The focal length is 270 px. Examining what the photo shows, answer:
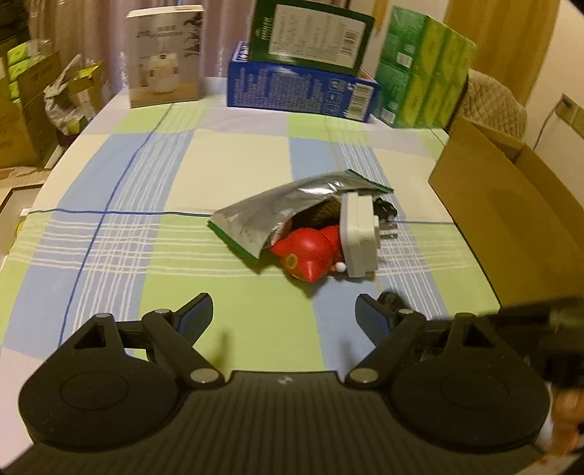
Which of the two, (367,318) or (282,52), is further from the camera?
(282,52)

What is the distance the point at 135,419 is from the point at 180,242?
224 millimetres

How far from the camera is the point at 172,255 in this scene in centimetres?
24.0

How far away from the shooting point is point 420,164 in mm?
441

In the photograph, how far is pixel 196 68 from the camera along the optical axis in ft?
1.344

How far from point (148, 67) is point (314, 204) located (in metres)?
0.394

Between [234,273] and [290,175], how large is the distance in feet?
0.533

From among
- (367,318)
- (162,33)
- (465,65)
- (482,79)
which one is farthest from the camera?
(482,79)

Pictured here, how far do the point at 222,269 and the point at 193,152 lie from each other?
0.193m

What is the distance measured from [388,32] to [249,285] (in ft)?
1.811

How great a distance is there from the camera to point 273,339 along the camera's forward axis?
0.204 m

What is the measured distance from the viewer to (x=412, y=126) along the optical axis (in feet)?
1.796

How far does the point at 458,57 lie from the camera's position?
436 mm

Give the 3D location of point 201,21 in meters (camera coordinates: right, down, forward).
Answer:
(-0.140, -0.355, 0.342)

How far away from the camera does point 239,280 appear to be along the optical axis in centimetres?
23.7

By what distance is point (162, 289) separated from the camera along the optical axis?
216mm

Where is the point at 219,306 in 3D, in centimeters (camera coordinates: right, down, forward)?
(-5.4, 6.1, 21.6)

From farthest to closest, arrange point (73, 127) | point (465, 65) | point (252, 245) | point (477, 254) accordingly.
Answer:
point (73, 127)
point (465, 65)
point (477, 254)
point (252, 245)

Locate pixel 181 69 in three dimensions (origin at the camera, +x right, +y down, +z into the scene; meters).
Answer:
(-0.184, -0.289, 0.399)

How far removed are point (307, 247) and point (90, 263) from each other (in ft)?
0.680

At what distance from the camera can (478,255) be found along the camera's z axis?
298mm

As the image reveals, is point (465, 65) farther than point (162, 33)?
Yes

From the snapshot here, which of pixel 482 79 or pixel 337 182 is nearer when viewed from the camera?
pixel 337 182
